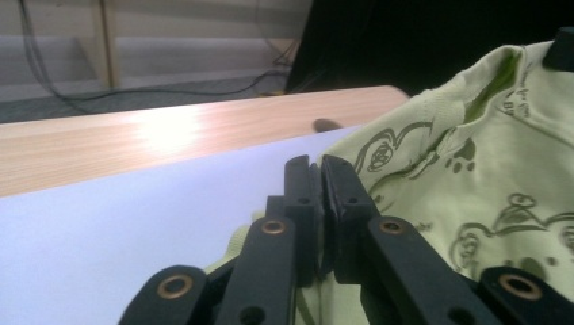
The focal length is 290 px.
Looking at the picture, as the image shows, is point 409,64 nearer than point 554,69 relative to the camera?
No

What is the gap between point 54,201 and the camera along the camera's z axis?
0.193 meters

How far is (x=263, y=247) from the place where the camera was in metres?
0.064

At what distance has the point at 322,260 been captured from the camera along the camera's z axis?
0.086m

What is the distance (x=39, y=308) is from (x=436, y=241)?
0.224 meters

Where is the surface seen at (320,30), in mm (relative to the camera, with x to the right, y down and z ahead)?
(134, -544, 1213)

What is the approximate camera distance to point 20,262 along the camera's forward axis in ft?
0.537

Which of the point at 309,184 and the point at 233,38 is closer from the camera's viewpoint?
the point at 309,184

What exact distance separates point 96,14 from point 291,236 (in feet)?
4.331

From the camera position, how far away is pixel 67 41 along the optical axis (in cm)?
105.0

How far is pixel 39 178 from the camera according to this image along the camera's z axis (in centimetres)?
22.3

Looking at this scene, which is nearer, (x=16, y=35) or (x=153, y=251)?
(x=153, y=251)

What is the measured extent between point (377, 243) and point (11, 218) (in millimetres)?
220

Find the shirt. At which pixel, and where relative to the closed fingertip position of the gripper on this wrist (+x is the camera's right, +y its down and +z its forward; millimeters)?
[488, 169], offset (116, -2, 70)

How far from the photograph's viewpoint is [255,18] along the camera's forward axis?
1394mm

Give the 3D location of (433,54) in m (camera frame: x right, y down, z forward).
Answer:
(0.509, -0.373, 1.018)

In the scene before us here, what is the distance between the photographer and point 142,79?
4.537 feet

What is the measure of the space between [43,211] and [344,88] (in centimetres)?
138.0
